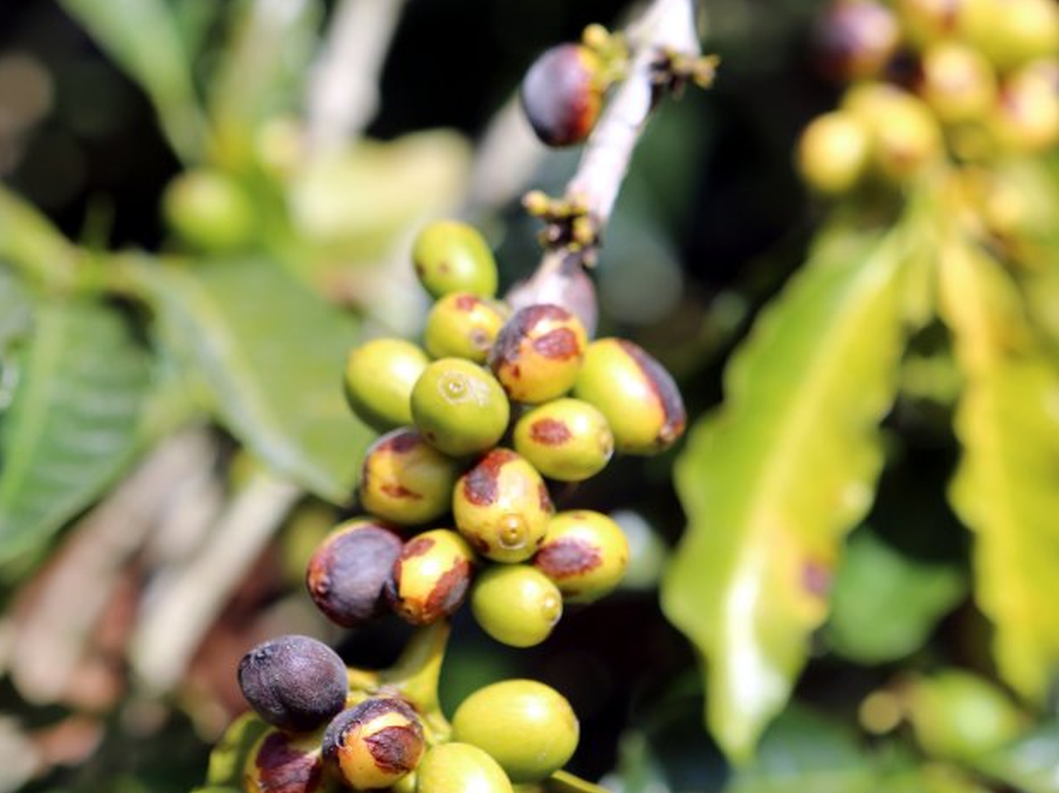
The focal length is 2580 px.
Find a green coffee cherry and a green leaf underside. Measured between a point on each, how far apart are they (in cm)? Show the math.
Green coffee cherry: pixel (520, 726), depth ~ 30.1 cm
Green leaf underside: pixel (785, 476), depth ~ 39.5 cm
Offset across the image ~ 4.9 cm
Depth offset = 39.5 - 30.1 = 9.4 cm
Distance = sqrt(offset across the image**2 + depth offset**2) = sqrt(4.9**2 + 9.4**2) = 10.6 cm
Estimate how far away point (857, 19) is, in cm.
42.5
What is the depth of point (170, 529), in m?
0.515
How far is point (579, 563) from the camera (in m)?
0.307
